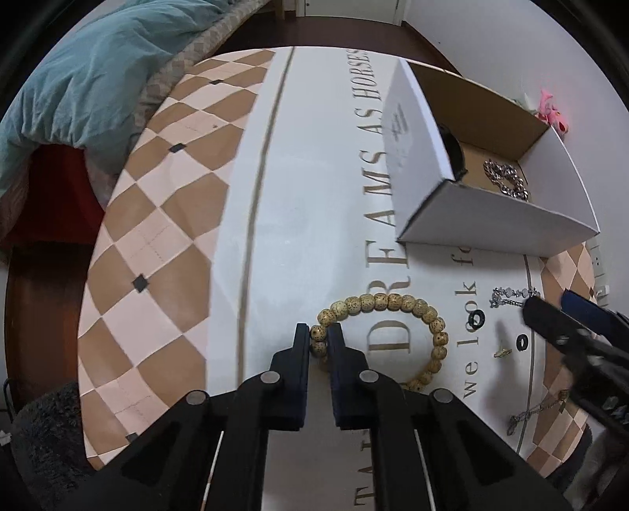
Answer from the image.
Input: What's the camera depth reading for the surface at 174,206? No need to be exact.
Output: roughly 155 mm
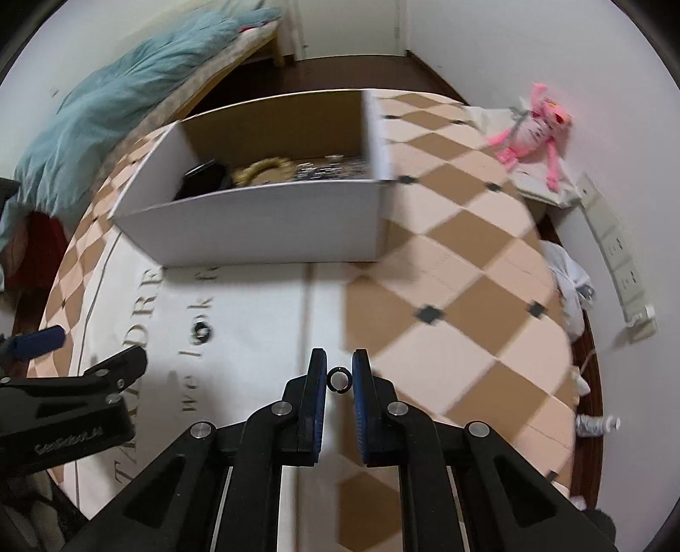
Input: What's the camera depth reading for the surface at 306,380? No need to be exact.
Output: roughly 88 mm
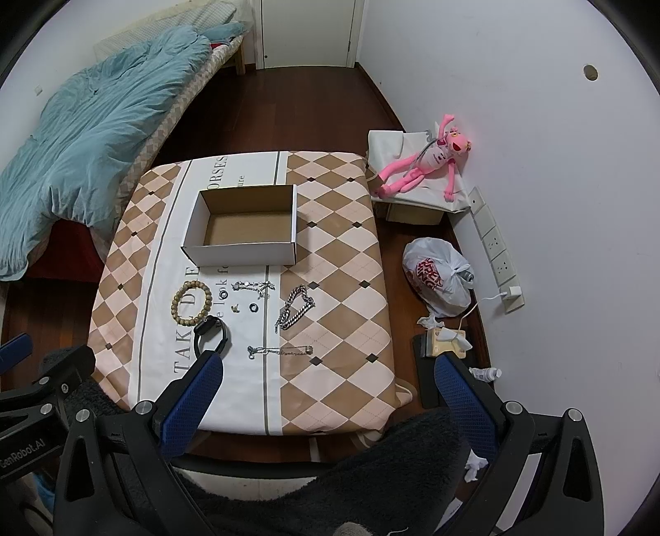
Input: What's the camera depth reading for the surface at 364,295? No need to be exact.
Output: roughly 409 mm
